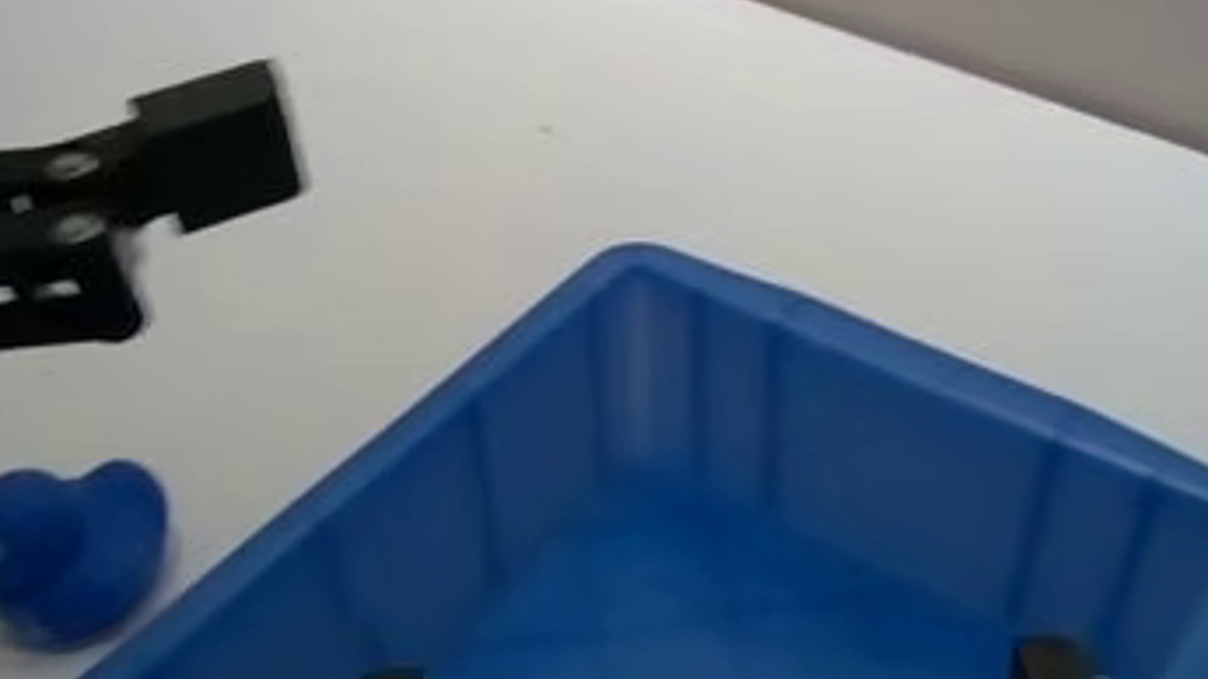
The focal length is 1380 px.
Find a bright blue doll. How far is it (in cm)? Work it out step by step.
Location: (68, 540)
Edge pixels: (58, 477), (75, 647)
Apparent size = sqrt((75 - 58)^2 + (647 - 477)^2) = 171 px
Physical size: about 4.5 cm
Distance = focal length * physical size / apparent size = 1380 * 4.5 / 171 = 36.3 cm
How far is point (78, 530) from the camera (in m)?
0.343
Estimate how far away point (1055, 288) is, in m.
0.466
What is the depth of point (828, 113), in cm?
55.5
